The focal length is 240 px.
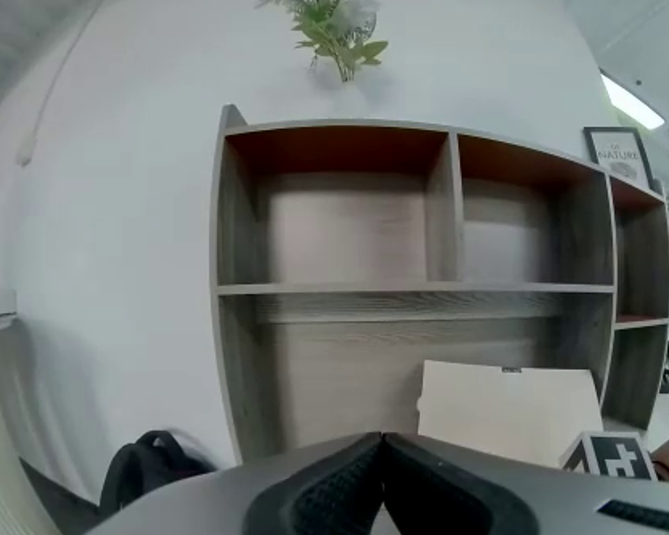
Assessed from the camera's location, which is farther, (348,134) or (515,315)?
(515,315)

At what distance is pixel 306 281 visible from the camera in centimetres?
44.1

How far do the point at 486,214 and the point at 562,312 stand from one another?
0.27 meters

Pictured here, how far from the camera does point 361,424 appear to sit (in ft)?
1.31

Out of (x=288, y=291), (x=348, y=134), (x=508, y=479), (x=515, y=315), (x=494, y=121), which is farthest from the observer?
(x=494, y=121)

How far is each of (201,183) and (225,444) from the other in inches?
21.30

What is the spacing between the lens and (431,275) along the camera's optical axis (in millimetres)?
391

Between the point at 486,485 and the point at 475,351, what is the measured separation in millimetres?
424

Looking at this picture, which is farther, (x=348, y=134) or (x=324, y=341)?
(x=324, y=341)

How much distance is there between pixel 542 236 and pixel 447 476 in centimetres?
55.5

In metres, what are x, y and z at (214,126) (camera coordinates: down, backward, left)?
(-0.307, -0.494, 0.261)

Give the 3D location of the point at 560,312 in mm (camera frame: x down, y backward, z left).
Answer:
(75, -374, -474)

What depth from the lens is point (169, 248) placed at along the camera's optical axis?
47.8cm

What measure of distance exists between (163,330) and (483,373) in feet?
2.10

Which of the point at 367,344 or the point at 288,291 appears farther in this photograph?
the point at 367,344

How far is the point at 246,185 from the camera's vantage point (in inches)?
16.37

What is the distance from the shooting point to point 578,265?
347 millimetres

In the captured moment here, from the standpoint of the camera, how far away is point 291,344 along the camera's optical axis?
0.43m

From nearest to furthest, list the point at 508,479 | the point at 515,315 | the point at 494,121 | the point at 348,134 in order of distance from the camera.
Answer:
1. the point at 508,479
2. the point at 348,134
3. the point at 515,315
4. the point at 494,121

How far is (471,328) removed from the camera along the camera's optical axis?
0.39 meters

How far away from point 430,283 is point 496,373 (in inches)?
9.46

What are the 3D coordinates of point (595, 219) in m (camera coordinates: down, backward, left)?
(-0.121, -0.304, -0.475)

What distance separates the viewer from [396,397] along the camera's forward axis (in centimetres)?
39.8
